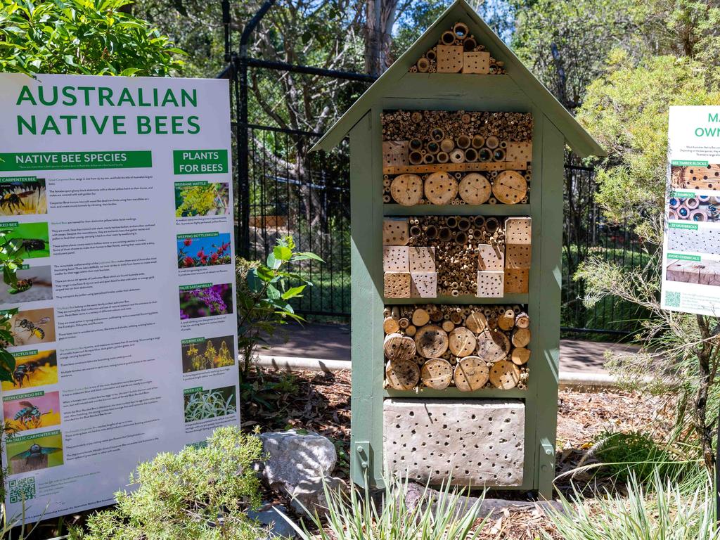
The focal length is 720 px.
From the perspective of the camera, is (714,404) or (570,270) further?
(570,270)

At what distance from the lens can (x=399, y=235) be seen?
3818mm

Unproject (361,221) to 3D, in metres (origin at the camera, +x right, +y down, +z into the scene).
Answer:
(0.01, -0.26, 3.92)

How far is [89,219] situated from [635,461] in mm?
3550

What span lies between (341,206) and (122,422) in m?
5.62

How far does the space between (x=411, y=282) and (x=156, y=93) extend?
170 cm

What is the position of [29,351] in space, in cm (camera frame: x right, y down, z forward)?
(-168, 42, 365)

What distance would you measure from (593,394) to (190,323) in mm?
3723

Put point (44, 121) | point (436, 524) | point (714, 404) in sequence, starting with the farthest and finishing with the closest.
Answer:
point (714, 404) → point (44, 121) → point (436, 524)

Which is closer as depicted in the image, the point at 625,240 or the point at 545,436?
the point at 545,436

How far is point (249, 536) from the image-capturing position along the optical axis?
2877 millimetres

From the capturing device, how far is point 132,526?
3158mm

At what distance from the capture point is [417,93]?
12.5 feet

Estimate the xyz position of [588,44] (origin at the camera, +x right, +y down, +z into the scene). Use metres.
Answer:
(3.60, -3.55, 11.33)

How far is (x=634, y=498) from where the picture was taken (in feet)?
10.4

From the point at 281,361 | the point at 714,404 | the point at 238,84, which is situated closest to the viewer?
the point at 714,404

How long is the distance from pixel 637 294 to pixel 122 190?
5455mm

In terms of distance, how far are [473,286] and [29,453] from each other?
2.46 metres

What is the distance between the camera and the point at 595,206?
8711 millimetres

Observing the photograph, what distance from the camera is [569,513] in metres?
3.16

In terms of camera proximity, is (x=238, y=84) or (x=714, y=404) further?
(x=238, y=84)

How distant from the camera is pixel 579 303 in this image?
8883 millimetres

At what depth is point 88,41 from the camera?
3.99 metres
